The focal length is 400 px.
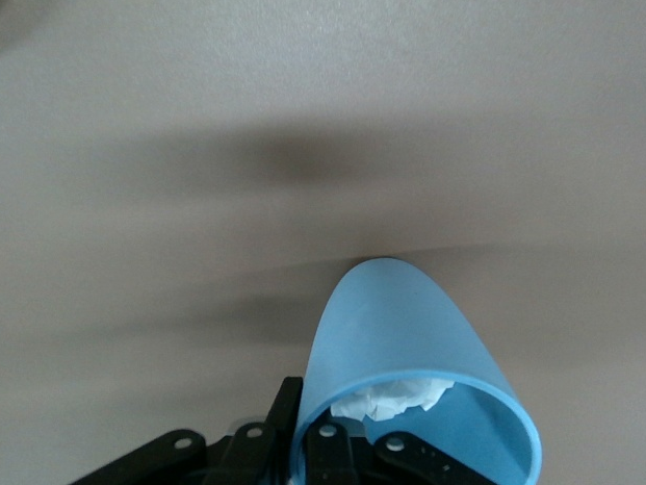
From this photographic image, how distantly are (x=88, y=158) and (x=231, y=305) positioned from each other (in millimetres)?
100

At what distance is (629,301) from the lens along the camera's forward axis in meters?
0.224

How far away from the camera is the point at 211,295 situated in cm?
21.7

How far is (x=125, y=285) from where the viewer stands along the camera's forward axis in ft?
0.703

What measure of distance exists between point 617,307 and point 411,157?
0.151 meters

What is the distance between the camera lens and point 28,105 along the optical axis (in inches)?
7.16

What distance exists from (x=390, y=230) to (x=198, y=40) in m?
0.124

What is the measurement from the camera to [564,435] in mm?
259

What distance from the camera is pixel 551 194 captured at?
0.201 metres

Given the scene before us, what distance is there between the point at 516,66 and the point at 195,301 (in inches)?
7.70

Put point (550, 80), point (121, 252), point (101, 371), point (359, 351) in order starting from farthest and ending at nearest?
point (101, 371), point (121, 252), point (550, 80), point (359, 351)

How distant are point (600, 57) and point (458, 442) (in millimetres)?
179

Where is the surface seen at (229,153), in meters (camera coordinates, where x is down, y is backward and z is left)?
(-0.042, -0.191, 0.044)

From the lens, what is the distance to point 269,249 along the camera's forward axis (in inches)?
8.20

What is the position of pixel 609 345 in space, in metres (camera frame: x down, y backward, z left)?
(0.061, -0.234, -0.170)

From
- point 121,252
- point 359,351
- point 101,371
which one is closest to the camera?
point 359,351

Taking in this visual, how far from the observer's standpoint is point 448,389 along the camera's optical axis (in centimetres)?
18.0

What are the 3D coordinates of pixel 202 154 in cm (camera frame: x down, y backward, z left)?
(-4.1, -19.1, 5.7)

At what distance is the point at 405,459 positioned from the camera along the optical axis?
10.2cm

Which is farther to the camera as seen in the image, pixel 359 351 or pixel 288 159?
pixel 288 159

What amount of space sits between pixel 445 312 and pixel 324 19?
132 millimetres

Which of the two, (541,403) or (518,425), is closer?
(518,425)
